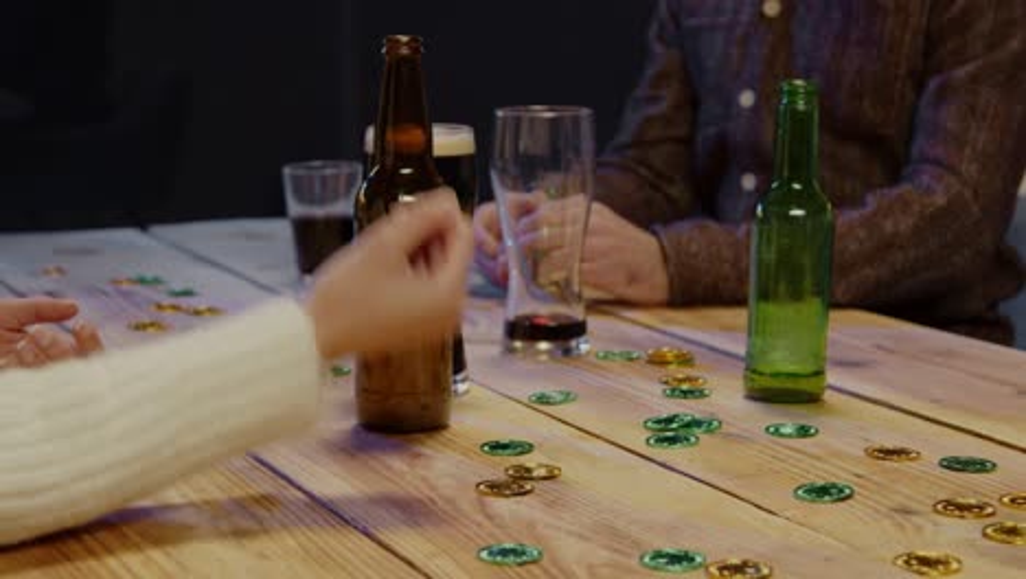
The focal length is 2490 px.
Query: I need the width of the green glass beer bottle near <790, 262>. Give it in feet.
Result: 0.2 ft
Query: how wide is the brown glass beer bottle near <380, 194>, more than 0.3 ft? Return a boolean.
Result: False
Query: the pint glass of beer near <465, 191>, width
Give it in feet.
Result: 0.3 ft
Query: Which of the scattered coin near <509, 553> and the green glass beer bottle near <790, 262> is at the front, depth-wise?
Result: The scattered coin
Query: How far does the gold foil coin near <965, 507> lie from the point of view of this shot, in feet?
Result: 4.7 ft
